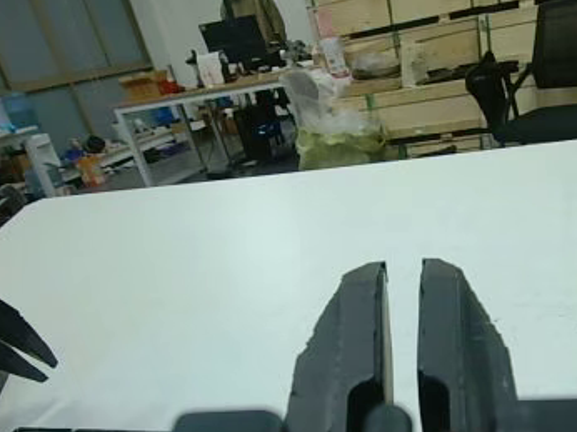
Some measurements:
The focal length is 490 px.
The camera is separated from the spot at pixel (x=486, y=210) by 43 cm.
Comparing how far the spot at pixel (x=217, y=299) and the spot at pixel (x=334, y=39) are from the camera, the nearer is the spot at pixel (x=217, y=299).
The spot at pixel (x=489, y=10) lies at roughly 254 cm from the camera.
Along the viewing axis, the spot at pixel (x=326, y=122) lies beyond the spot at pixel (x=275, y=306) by 235 cm.
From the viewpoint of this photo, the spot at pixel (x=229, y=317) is 37 cm away.
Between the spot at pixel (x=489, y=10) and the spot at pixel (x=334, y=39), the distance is 96 cm.
